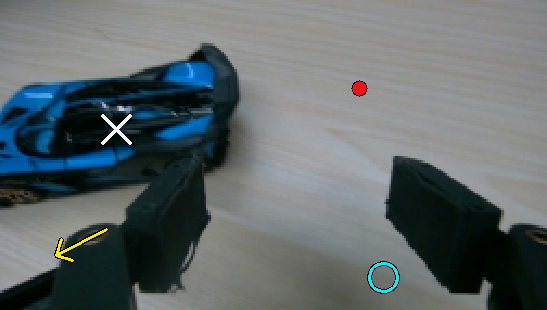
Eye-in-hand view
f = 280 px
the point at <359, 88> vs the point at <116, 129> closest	the point at <116, 129>
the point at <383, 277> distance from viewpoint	128mm
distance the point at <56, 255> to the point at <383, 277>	160mm
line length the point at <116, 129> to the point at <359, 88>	147mm
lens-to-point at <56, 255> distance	139mm
